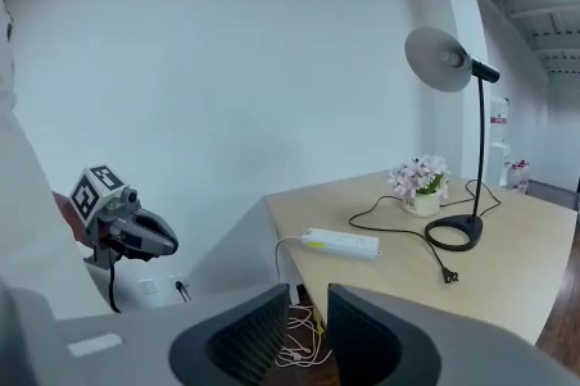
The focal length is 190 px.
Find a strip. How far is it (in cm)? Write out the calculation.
Position in the image: (340, 241)
Endpoints: (301, 236), (379, 250)
Apparent span = √((379 - 301)² + (250 - 236)²) = 79 px
Actual span ≈ 20.2 cm
Distance = focal length × actual span / apparent span = 190 × 20.2 / 79 = 48.6 cm
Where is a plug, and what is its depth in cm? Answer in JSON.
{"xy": [449, 277], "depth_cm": 32.1}
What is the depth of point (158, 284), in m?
0.882
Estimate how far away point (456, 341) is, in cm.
4.6
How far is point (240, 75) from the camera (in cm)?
78.5
